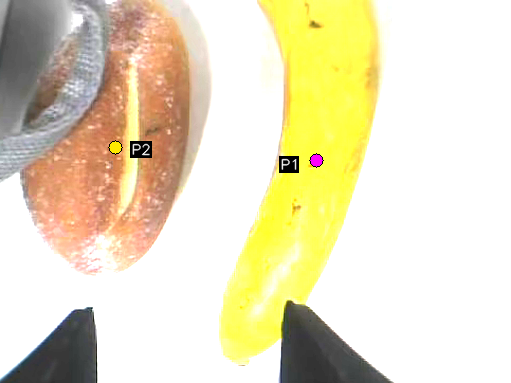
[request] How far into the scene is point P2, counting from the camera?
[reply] Around 21.3 cm
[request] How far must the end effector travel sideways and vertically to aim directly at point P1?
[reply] Right: 5.6 cm / up: 1.2 cm
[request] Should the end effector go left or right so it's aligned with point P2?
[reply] Left
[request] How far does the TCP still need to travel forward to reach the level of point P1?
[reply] Around 10.9 cm
